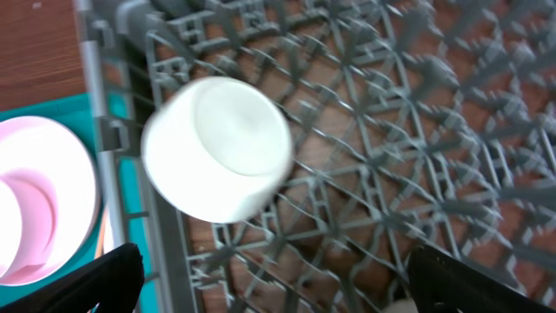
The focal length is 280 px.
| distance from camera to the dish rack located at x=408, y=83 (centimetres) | 28.2 |
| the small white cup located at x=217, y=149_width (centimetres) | 10.9 |
